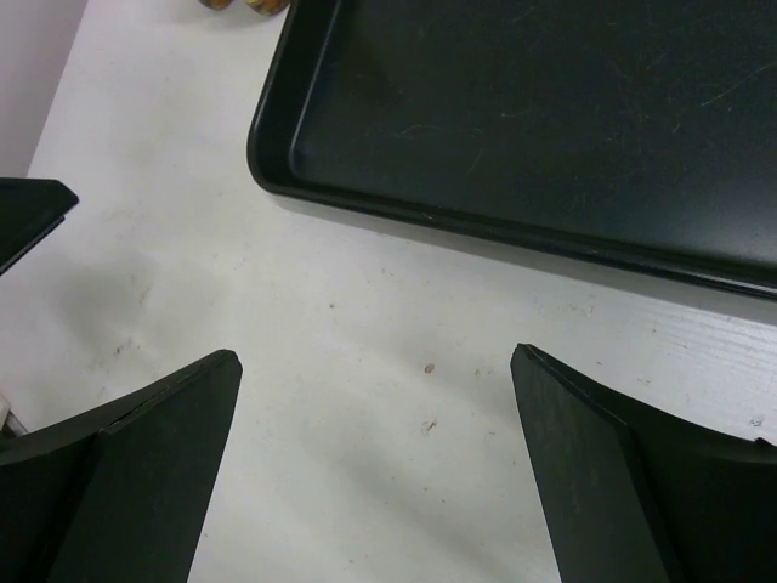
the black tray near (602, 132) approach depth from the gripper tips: 107 millimetres
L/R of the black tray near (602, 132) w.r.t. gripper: right
